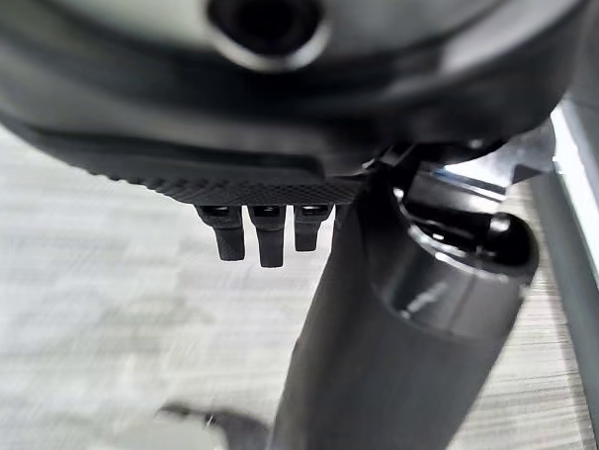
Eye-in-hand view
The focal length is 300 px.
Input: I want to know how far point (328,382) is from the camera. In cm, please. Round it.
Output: 8 cm
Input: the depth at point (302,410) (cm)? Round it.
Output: 9 cm
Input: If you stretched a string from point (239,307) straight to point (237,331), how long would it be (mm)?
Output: 45 mm
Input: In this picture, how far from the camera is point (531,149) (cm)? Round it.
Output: 6 cm
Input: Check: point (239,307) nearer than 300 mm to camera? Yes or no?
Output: no
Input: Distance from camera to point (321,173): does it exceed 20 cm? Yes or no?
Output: no
